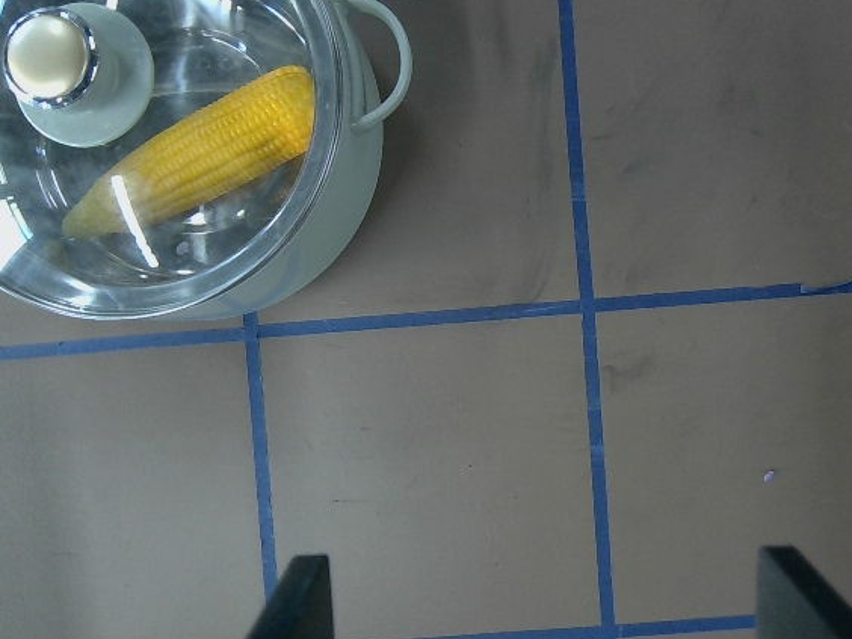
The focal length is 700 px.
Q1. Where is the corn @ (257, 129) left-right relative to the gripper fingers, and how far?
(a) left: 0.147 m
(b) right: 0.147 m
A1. a

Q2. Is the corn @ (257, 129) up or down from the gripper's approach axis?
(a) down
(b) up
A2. b

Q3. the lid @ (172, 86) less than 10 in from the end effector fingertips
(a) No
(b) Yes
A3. a

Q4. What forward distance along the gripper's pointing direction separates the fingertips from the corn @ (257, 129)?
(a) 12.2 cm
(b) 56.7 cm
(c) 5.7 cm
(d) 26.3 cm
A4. d

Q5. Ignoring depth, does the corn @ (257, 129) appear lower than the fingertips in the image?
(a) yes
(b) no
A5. b

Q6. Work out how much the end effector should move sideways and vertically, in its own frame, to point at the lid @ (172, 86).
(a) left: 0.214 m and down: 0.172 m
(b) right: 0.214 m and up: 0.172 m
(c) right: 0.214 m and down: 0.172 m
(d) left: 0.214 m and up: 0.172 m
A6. d

